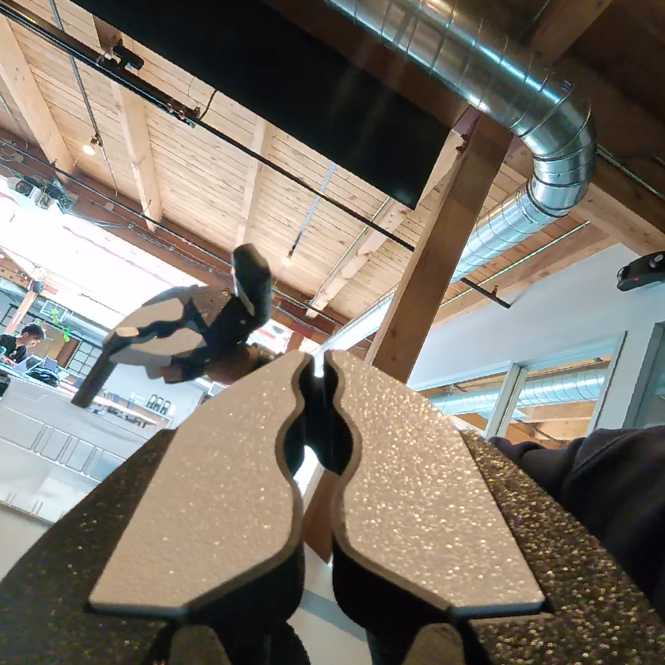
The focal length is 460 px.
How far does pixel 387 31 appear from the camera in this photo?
6.665 feet

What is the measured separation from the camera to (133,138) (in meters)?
4.719

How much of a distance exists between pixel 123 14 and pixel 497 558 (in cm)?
280.1

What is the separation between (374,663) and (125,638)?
0.456 m

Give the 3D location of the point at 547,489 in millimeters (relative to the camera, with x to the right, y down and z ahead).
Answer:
(214, 162, 452)

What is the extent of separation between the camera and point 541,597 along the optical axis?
0.060m

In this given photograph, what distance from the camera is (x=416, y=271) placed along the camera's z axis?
216.0 centimetres

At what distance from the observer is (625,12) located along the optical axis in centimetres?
240.1

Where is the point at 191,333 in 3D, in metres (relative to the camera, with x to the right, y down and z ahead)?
(-0.147, 0.007, 0.478)

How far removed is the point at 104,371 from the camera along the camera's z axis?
447 mm

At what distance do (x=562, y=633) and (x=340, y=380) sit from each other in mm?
66

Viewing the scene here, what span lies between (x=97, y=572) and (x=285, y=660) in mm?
264

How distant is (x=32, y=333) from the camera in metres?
4.673

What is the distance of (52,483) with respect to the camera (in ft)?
1.254

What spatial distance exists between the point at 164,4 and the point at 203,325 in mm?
2425

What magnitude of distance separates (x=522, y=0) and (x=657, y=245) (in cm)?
142.9

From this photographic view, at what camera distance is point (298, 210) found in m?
5.077

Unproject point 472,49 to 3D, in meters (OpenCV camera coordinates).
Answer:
(0.537, -1.070, 2.001)
